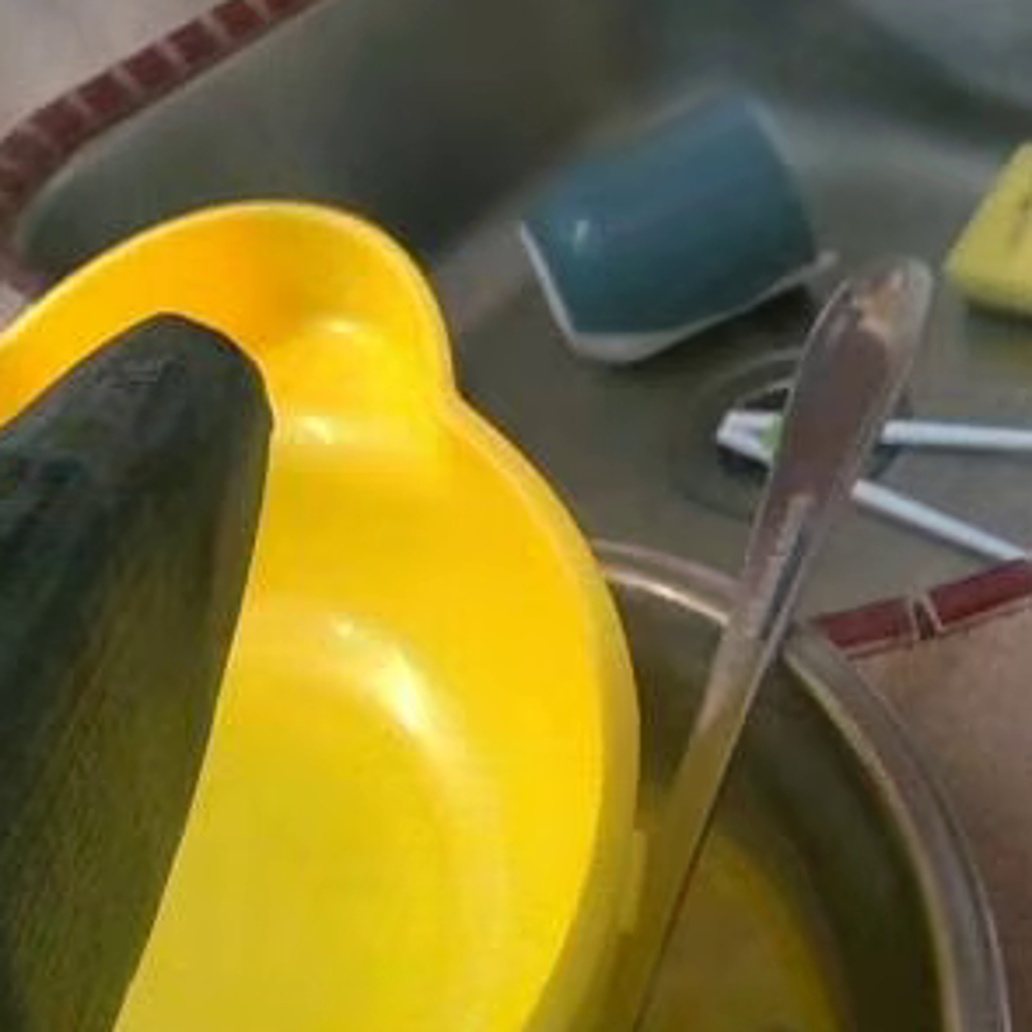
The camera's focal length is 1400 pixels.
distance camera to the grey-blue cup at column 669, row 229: 50 cm
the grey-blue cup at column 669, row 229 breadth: 10 cm
